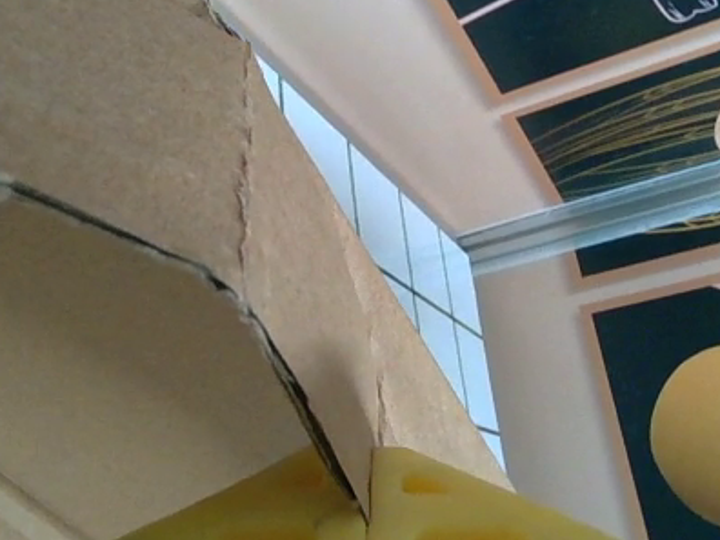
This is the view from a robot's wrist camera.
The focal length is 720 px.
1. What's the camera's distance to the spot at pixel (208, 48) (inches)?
3.3
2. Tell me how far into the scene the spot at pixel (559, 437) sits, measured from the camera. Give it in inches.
30.7
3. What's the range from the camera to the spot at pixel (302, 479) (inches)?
3.3
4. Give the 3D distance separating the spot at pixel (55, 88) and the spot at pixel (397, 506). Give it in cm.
5.3
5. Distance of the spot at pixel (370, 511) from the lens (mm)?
75
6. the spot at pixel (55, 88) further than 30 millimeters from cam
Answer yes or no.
yes
